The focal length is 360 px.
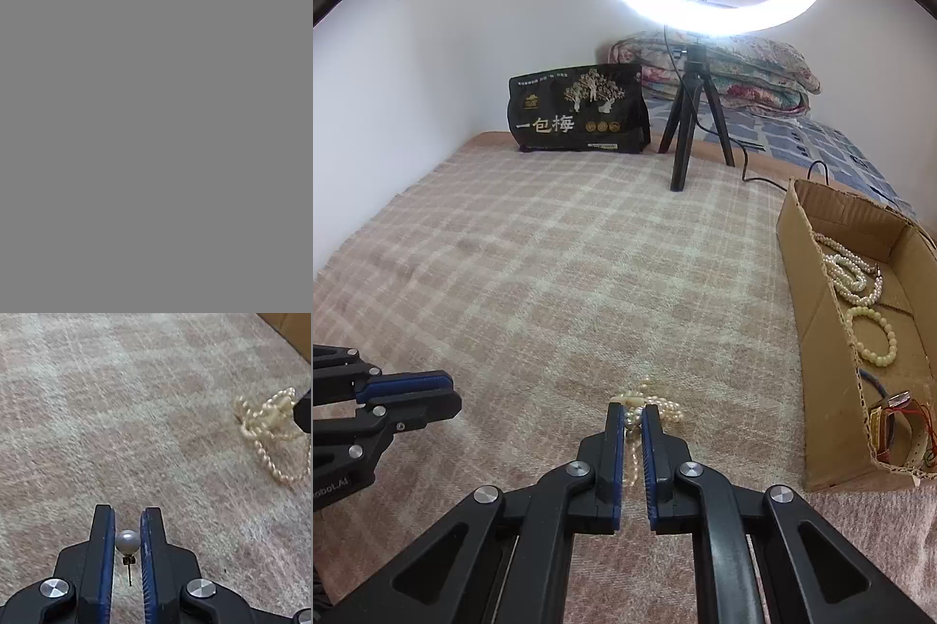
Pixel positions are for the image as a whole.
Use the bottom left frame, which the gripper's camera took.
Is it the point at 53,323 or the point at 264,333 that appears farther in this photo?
the point at 264,333

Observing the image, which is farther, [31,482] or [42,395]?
[42,395]

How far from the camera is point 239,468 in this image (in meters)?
0.188

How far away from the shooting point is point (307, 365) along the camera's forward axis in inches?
10.21

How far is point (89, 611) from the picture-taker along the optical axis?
0.239 feet

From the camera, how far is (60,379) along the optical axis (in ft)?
0.616

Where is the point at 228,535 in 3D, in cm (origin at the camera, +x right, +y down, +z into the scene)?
(3.4, 3.1, 16.6)

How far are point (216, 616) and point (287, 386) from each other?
20.4cm

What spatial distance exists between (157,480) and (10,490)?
2.64 inches

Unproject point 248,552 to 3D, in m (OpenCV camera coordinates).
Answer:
(0.043, 0.040, 0.164)

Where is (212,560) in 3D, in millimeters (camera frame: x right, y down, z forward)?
(25, 41, 158)

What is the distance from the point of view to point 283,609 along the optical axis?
0.153 m

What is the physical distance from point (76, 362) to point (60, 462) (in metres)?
0.068

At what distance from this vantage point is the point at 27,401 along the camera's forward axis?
0.574 feet

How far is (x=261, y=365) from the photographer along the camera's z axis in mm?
241

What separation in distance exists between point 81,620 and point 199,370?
0.594 ft

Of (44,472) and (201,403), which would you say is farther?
(201,403)

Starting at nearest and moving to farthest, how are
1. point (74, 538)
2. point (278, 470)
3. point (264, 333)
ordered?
1. point (74, 538)
2. point (278, 470)
3. point (264, 333)

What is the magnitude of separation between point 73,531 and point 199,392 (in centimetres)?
11.2

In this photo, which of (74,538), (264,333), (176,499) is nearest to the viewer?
(74,538)

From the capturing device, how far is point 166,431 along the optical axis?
0.619 ft

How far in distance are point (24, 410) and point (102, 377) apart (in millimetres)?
49

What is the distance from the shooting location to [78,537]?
0.484ft
